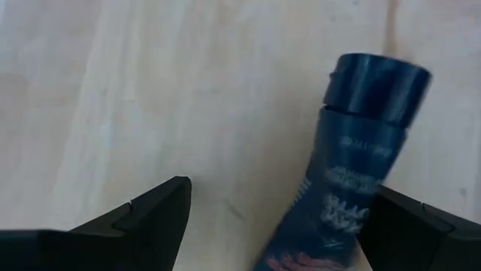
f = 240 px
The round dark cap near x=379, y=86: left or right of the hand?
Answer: Right
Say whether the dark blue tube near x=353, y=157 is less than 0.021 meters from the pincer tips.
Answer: No
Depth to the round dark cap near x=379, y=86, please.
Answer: Approximately 0.066 meters
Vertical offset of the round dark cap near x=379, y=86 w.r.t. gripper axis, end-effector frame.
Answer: 0.046 meters up
